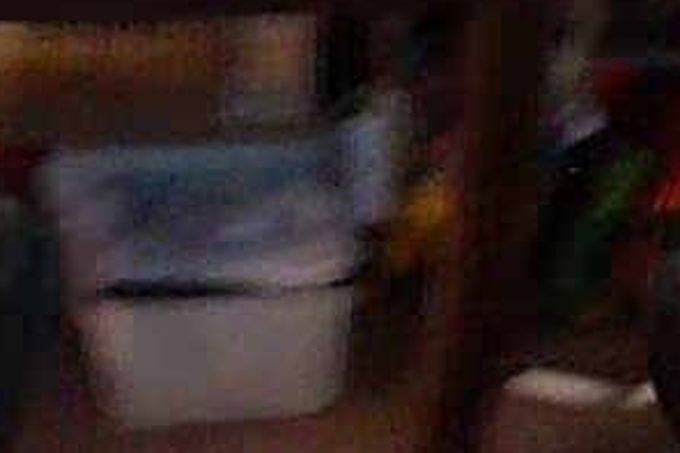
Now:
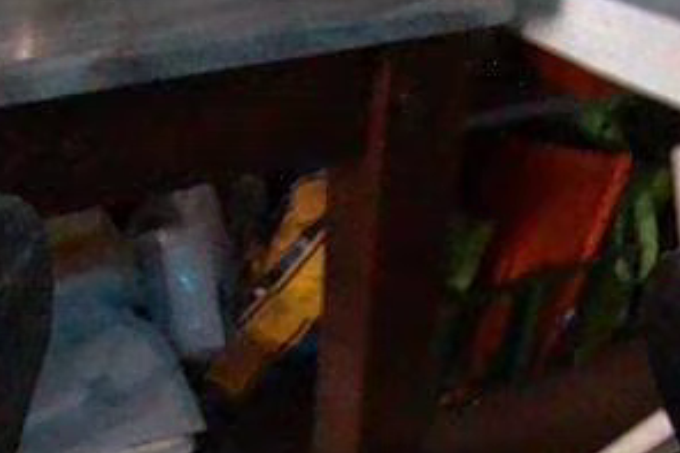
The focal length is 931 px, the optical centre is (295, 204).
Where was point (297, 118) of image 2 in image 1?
out of view
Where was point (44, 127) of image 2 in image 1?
out of view
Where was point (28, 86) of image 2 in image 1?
out of view
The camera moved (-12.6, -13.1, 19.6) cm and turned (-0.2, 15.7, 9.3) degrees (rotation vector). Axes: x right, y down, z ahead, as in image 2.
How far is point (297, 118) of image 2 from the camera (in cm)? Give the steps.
In image 1: out of view, so can't triangulate
Estimated depth: about 50.5 cm
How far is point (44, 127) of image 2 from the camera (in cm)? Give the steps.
In image 1: out of view, so can't triangulate
Estimated depth: about 42.7 cm
